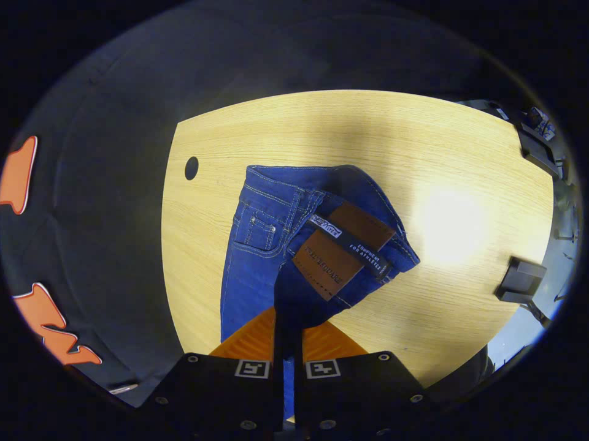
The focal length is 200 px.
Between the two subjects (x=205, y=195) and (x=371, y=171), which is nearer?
(x=371, y=171)

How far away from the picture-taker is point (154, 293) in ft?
1.285

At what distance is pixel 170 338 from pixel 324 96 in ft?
2.661

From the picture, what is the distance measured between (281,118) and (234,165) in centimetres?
11.1

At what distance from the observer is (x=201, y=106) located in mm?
384

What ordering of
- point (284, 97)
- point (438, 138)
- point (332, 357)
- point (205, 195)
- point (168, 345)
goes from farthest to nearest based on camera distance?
point (168, 345) → point (205, 195) → point (284, 97) → point (438, 138) → point (332, 357)

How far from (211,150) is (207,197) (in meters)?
0.099

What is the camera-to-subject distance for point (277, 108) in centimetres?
24.8

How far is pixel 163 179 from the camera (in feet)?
1.279

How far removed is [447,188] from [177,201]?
0.471 metres

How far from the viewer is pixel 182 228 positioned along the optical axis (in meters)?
0.372

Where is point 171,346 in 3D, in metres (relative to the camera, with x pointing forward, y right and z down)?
(0.433, -0.417, 0.491)

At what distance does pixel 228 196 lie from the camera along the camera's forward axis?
0.298 meters

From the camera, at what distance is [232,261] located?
27.7 centimetres

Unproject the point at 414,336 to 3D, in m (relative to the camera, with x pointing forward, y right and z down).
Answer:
(0.164, 0.150, 0.158)

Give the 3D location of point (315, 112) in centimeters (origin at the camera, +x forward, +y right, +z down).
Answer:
(22.2, 2.9, -16.3)

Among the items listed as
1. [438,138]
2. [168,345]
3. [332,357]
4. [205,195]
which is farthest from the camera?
[168,345]

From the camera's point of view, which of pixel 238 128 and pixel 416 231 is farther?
pixel 238 128

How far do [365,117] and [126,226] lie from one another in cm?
48.4

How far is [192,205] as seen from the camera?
1.143 ft

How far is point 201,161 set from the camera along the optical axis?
331mm

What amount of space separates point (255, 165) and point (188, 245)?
0.245 m

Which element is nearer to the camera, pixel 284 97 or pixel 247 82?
pixel 284 97
